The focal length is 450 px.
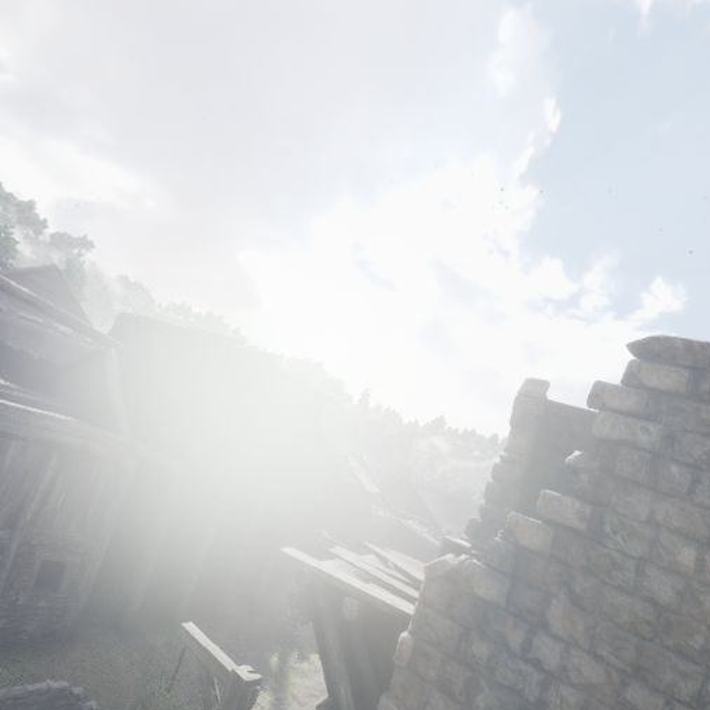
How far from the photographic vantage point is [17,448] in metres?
11.1

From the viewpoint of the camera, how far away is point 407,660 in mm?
6200

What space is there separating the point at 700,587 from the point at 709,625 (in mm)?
372

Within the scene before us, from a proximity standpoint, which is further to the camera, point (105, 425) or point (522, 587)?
point (105, 425)

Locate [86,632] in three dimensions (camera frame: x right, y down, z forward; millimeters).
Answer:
(-8514, 8752, 13741)

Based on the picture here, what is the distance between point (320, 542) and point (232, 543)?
16.4 ft

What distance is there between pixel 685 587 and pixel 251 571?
21963 millimetres

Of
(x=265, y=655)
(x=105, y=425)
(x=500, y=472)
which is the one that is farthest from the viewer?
(x=265, y=655)

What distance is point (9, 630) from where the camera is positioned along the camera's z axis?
1151 cm

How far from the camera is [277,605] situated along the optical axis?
2269cm

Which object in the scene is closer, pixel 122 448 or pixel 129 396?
pixel 122 448

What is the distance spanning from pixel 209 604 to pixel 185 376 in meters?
10.2

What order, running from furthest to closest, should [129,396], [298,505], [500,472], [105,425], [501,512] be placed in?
[298,505]
[129,396]
[105,425]
[500,472]
[501,512]

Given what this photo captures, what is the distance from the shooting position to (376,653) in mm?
8530

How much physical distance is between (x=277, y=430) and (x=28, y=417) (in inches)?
514

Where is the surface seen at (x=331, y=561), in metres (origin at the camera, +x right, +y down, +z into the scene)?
(-0.47, 3.88, 8.45)

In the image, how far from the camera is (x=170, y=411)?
695 inches

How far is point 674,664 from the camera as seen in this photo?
207 inches

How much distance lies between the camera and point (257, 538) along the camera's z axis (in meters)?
23.3

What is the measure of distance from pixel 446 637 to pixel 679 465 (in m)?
3.69

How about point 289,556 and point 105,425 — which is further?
point 105,425

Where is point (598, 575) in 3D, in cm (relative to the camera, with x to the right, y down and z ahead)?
(296, 271, 577)

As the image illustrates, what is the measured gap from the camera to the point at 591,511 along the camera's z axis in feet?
19.7
